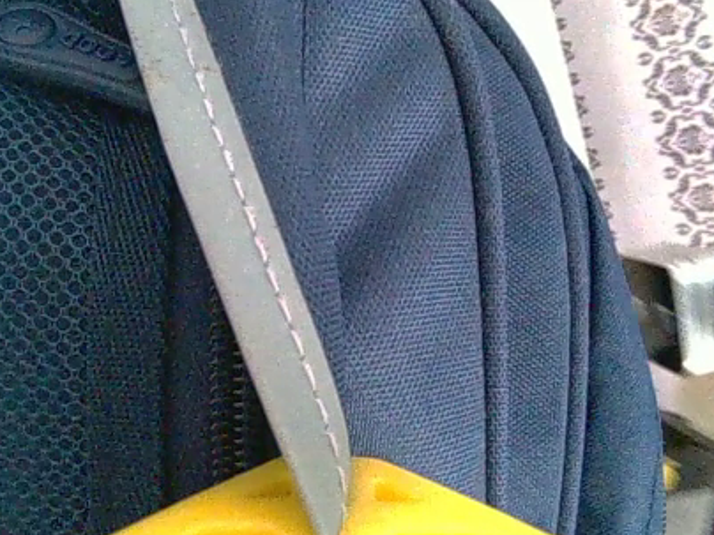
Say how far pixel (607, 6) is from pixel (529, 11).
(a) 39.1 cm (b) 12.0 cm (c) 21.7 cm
b
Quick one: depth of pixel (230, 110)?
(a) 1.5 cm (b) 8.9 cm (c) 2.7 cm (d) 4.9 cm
b
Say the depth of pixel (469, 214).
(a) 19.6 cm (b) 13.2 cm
b
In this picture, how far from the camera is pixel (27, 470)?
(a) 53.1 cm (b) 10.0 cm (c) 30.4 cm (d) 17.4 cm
b
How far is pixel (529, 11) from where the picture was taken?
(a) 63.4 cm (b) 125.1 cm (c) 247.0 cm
a
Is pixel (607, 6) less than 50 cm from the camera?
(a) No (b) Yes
a
